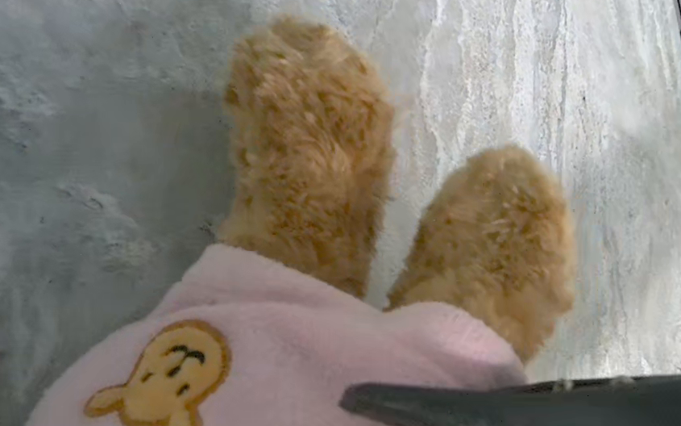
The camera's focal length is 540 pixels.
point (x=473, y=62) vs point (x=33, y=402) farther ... point (x=473, y=62)
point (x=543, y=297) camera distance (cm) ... 14.9
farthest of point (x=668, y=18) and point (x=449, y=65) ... point (x=668, y=18)
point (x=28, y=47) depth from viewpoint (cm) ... 20.5
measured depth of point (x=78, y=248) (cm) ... 20.3
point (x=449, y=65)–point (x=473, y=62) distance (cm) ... 2.0
